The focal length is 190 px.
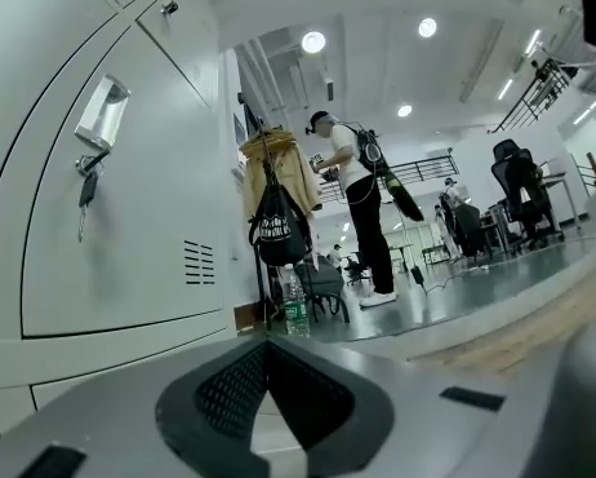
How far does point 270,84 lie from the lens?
13.057 ft

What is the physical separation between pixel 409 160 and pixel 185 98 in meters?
8.008

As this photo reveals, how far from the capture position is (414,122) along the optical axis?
573.7 centimetres

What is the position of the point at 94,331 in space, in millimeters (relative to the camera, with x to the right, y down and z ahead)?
(-155, 74, 94)

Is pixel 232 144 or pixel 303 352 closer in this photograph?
pixel 303 352

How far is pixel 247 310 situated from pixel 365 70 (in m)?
5.986

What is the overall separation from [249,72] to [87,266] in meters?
5.066

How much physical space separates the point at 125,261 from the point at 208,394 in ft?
0.510

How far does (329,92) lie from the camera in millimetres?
4618

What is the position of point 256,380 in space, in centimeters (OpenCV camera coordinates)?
(-2.0, 7.5, 8.9)

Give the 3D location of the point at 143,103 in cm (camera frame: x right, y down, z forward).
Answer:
(-19.8, -18.4, 17.9)

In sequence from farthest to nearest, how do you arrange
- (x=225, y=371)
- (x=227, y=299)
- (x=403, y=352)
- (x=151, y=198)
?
(x=403, y=352)
(x=227, y=299)
(x=151, y=198)
(x=225, y=371)

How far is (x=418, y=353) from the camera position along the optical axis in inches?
24.12

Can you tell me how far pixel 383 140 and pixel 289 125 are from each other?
10.883ft

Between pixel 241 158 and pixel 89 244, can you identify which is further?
pixel 241 158

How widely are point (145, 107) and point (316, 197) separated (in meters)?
1.242

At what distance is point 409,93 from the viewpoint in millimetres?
4707

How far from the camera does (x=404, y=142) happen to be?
20.548 feet

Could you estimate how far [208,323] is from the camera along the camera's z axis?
24.4 cm

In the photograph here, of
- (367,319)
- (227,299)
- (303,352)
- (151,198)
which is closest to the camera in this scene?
(303,352)

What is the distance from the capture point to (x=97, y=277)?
0.107 meters

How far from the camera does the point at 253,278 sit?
5.172 feet

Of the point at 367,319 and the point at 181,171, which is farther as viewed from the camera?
the point at 367,319
